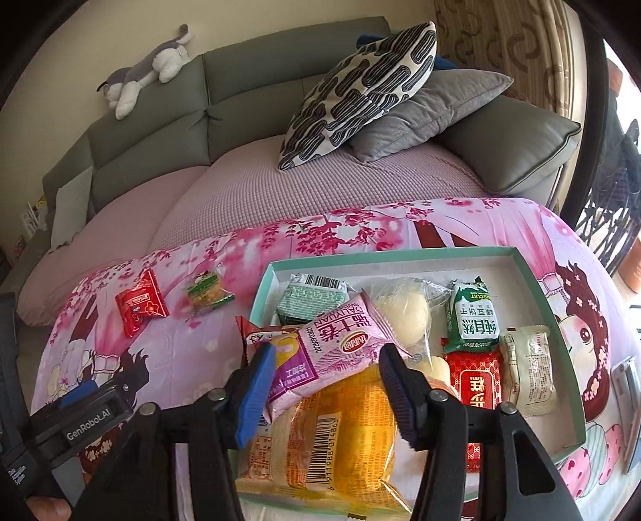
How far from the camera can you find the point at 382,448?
0.113m

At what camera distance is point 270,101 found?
0.690 meters

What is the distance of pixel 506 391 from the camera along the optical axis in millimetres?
150

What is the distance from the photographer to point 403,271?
257mm

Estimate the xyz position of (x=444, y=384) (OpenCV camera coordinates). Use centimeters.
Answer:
(7.8, 6.7, 13.9)

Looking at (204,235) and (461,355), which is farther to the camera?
(204,235)

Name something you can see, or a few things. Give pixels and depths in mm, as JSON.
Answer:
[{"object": "pink pack", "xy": [321, 353], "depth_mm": 145}, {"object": "box", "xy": [527, 300], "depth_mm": 198}]

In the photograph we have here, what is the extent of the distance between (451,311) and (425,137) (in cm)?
40.1

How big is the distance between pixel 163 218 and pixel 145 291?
0.385 meters

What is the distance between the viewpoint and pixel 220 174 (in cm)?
55.7

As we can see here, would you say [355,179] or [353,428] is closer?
[353,428]

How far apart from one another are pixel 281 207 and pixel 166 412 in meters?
0.382

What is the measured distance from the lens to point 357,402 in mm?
132

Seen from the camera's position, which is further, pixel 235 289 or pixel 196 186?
pixel 196 186

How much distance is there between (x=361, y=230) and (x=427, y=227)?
0.292ft

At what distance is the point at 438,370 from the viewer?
0.157 m

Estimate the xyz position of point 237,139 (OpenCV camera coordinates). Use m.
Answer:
(-0.323, -0.529, 0.756)

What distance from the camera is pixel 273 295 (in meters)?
0.264
